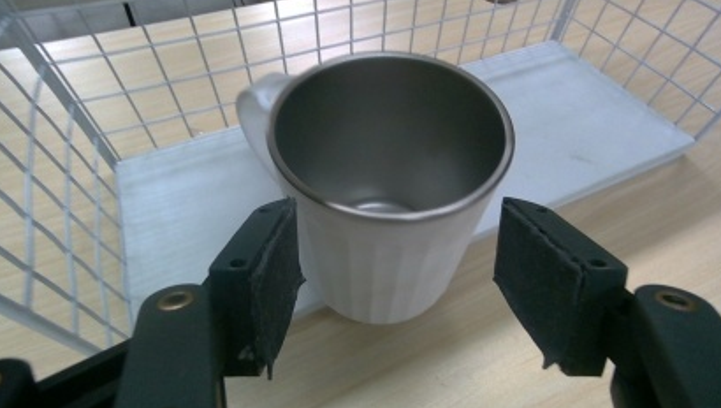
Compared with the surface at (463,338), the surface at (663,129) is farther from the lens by 8.5 centimetres.
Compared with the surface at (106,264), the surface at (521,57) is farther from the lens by 11.9 centimetres.
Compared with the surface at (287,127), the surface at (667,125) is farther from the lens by 14.0 centimetres.
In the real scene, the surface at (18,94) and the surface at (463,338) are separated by 40.2 centimetres, point to point.
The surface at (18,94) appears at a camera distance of 32.2 centimetres.
